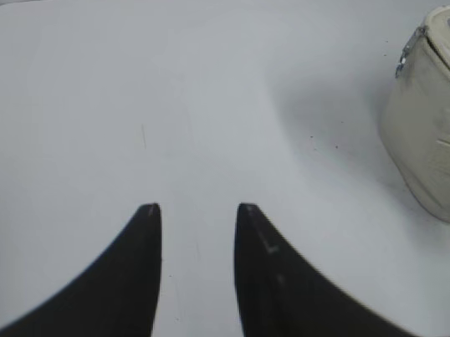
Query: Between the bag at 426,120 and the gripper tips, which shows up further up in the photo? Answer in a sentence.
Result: In the photo, the bag at 426,120 appears further up.
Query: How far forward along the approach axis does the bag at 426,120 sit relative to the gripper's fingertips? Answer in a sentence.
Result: The gripper's remaining advance to be level with the bag at 426,120 is 23.5 cm.
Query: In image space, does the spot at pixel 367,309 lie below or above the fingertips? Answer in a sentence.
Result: In the image, the spot at pixel 367,309 is below the fingertips.
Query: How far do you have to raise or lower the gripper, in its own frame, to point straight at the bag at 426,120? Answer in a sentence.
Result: The up/down offset of the bag at 426,120 from the tool axis, in the gripper frame, is 5.0 cm down.
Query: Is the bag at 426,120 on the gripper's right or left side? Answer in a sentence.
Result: The bag at 426,120 is positioned to the gripper's right.
